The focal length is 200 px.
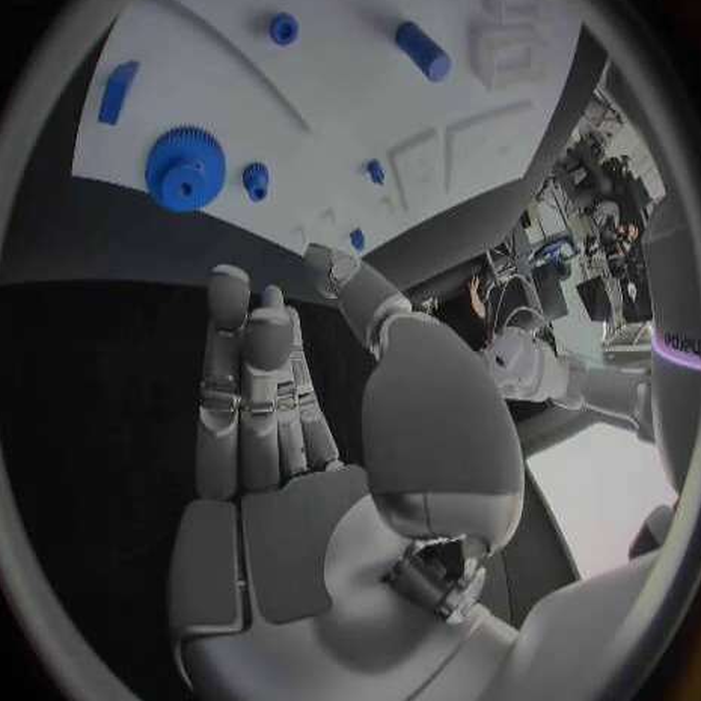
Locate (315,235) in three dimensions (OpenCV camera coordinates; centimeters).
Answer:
(-4.7, -12.7, 26.4)

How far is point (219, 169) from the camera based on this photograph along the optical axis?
0.346 feet

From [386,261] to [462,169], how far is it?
10.50 inches

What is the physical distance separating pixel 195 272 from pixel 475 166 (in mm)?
397

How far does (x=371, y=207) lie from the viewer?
247 millimetres

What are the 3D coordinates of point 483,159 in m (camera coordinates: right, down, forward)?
(0.176, -0.201, 0.191)

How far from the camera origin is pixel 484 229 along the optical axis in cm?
43.4

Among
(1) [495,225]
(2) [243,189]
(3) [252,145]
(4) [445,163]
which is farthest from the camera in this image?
(1) [495,225]

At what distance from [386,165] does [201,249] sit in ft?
0.739

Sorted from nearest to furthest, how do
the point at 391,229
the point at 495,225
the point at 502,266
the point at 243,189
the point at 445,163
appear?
the point at 243,189, the point at 445,163, the point at 391,229, the point at 495,225, the point at 502,266

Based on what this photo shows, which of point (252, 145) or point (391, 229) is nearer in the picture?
point (252, 145)

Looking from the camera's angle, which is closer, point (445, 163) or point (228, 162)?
point (228, 162)

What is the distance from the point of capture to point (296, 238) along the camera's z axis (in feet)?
0.835

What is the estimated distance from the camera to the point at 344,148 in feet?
0.496

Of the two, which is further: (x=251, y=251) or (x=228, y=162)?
(x=251, y=251)

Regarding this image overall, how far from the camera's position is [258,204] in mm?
173

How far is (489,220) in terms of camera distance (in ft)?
1.277

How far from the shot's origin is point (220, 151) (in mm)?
99

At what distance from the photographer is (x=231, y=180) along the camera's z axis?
0.134 meters

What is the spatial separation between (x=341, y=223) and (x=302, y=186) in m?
0.092

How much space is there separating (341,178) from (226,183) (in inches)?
4.45

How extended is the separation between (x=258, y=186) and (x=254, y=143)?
0.095 ft

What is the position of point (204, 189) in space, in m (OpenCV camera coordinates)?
(-0.105, -0.094, 0.107)
